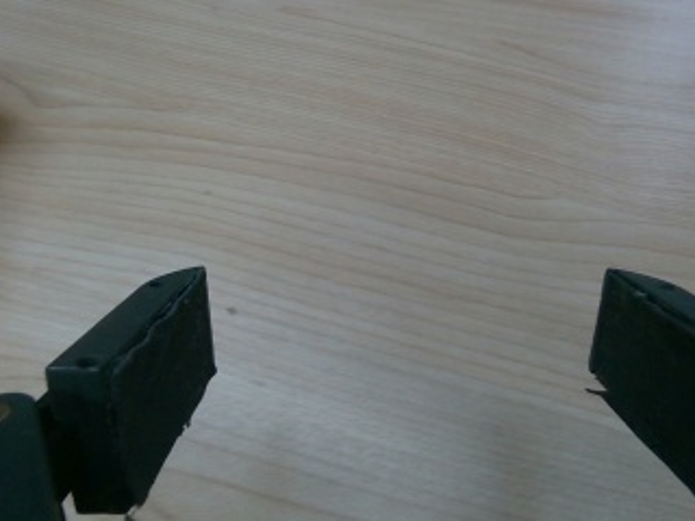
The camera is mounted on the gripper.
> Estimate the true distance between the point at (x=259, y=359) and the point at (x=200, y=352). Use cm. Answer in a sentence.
The distance separating the point at (x=259, y=359) and the point at (x=200, y=352) is roughly 5.1 cm.
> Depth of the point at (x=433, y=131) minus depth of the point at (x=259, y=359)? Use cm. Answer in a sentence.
Measured from the camera, the point at (x=433, y=131) sits behind the point at (x=259, y=359) by 5.2 cm.
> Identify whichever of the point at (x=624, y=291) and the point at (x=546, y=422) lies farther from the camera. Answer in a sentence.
When the point at (x=624, y=291) and the point at (x=546, y=422) are compared by camera distance, the farther is the point at (x=546, y=422).
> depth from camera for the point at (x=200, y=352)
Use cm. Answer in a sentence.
The distance between the lens and the point at (x=200, y=352) is 9.0 cm.
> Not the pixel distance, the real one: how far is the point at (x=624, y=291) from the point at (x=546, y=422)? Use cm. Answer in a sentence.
The point at (x=546, y=422) lies at a distance from the point at (x=624, y=291) of about 5.6 cm.
